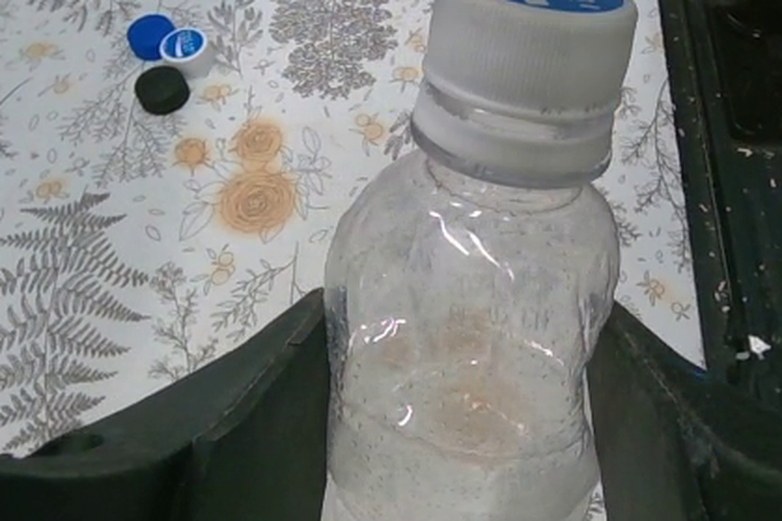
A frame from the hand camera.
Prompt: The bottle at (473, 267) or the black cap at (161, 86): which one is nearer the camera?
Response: the bottle

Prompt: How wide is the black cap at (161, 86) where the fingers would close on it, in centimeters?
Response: approx. 2.8 centimeters

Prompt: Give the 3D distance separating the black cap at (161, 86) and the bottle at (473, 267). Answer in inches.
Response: approx. 15.1 inches

